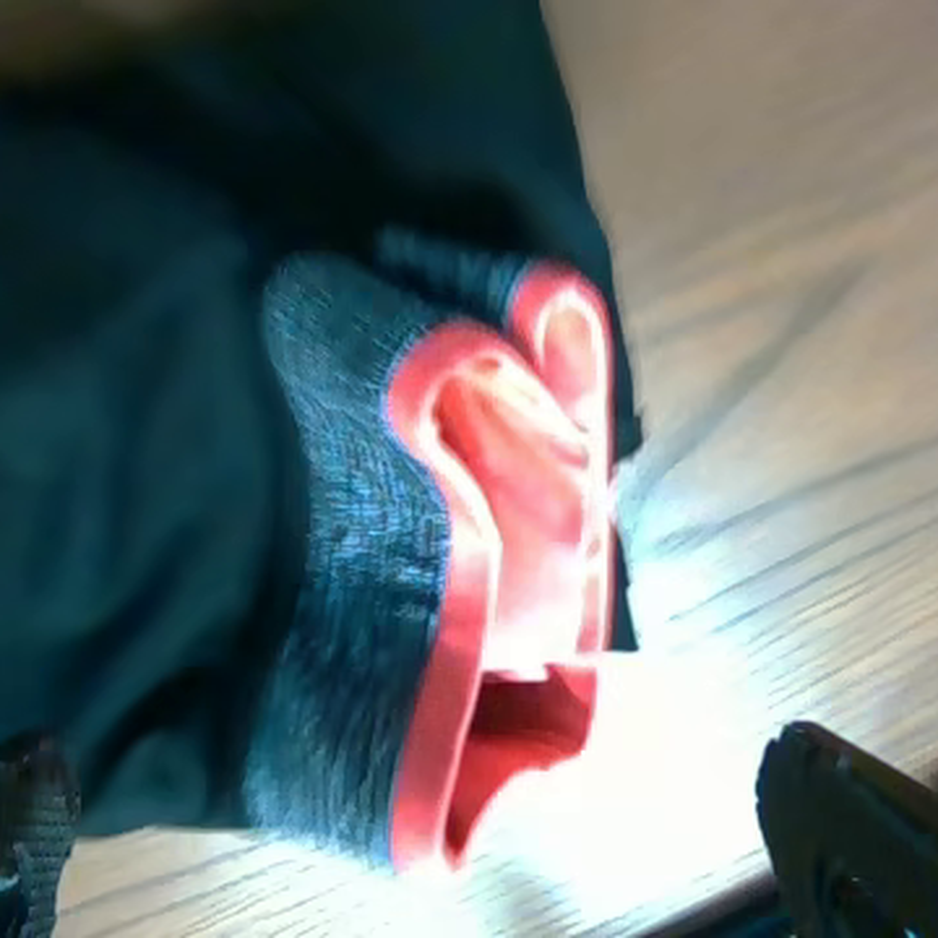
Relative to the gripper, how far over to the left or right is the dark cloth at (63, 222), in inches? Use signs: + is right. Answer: -2.8
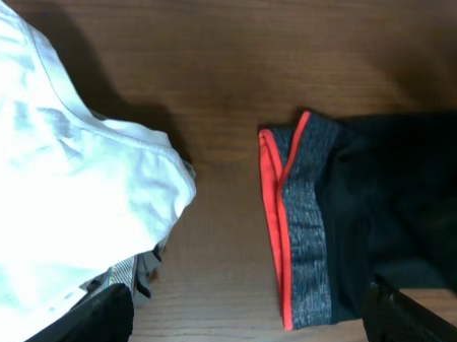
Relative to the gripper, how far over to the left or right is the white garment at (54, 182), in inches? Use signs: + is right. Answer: -5.5
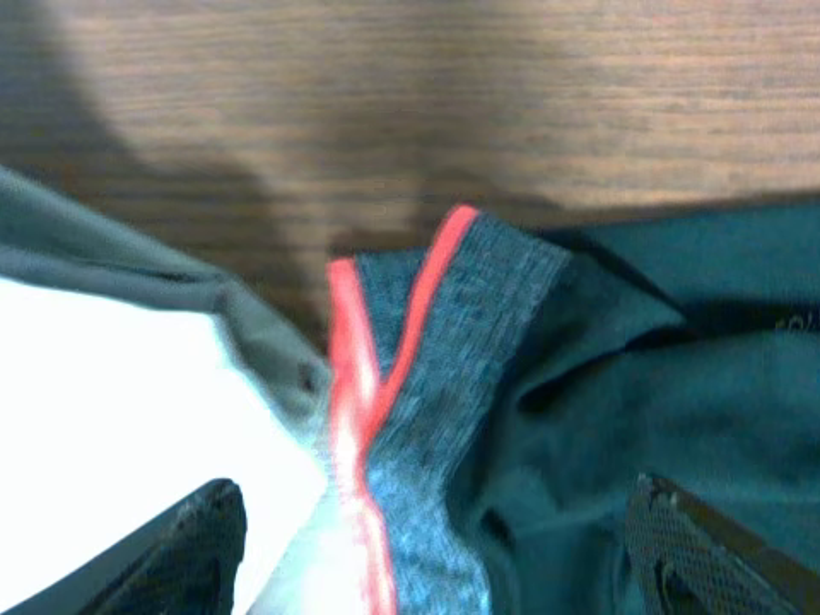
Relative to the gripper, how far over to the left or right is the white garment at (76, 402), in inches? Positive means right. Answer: -3.1
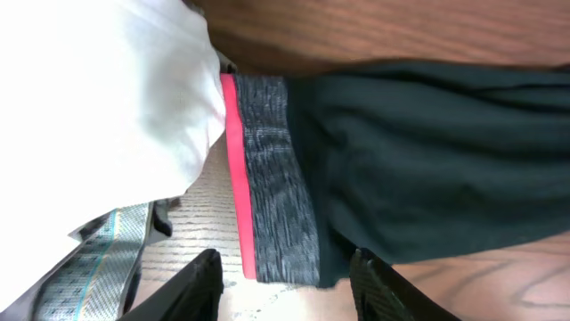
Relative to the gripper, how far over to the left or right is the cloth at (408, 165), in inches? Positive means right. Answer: 4.6
